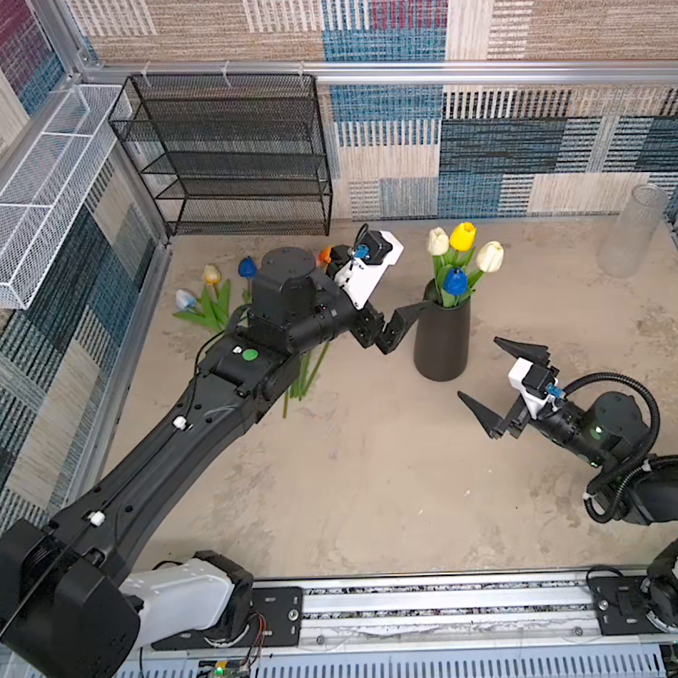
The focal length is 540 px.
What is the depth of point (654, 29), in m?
0.948
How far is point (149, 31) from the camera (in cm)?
91.7
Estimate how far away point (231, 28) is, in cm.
92.0
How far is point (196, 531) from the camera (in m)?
0.816
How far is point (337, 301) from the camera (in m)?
0.641
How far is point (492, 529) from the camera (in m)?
0.822
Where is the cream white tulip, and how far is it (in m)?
(490, 257), 0.760 m
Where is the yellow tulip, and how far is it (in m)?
(463, 236), 0.789 m
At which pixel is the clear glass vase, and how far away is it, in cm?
(629, 238), 106.0 cm
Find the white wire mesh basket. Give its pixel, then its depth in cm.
(0, 267), 70.5 cm
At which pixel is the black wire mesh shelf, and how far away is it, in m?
(223, 153), 1.128 m
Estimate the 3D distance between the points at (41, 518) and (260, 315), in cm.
59.4
